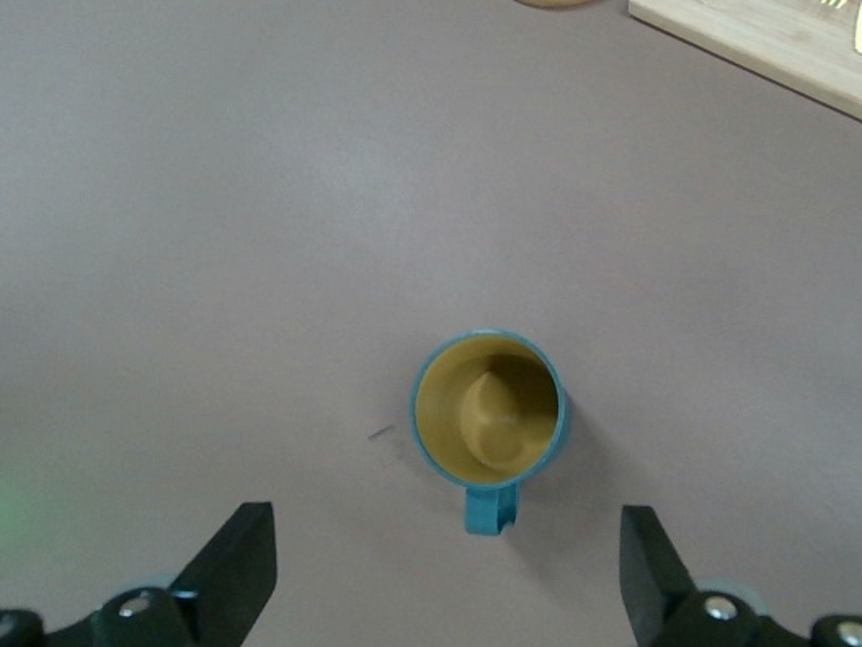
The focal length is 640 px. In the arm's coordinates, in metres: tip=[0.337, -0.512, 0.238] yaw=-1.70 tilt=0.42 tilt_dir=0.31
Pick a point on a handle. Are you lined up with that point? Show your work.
Handle: pixel (490, 510)
Where the gripper would land: (548, 514)
Offset right in the picture: about -0.022 m
Offset up in the picture: about 0.004 m
Picture right, in the arm's axes = (cos(yaw), sin(yaw)) = (cos(-1.70), sin(-1.70)) = (-0.129, -0.992)
Picture up, in the arm's axes = (-sin(yaw), cos(yaw)) = (0.992, -0.129)
Move = offset right * picture right + offset up * picture up = -0.022 * (-0.129, -0.992) + 0.004 * (0.992, -0.129) = (0.007, 0.021) m
Goal = tip + move = (0.337, -0.512) + (0.007, 0.021) = (0.344, -0.491) m
Distance to move = sqrt(0.007^2 + 0.021^2) = 0.022 m
Lined up (within 0.02 m)? 0.022 >= 0.02, so no
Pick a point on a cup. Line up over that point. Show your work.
Cup: pixel (490, 401)
Where the gripper would land: (548, 514)
Offset right in the picture: about -0.036 m
Offset up in the picture: about 0.073 m
Picture right, in the arm's axes = (cos(yaw), sin(yaw)) = (cos(-1.70), sin(-1.70)) = (-0.129, -0.992)
Picture up, in the arm's axes = (-sin(yaw), cos(yaw)) = (0.992, -0.129)
Move = offset right * picture right + offset up * picture up = -0.036 * (-0.129, -0.992) + 0.073 * (0.992, -0.129) = (0.077, 0.026) m
Goal = tip + move = (0.337, -0.512) + (0.077, 0.026) = (0.414, -0.486) m
Distance to move = sqrt(0.077^2 + 0.026^2) = 0.081 m
Already lined up (within 0.02 m)? 0.081 >= 0.02, so no
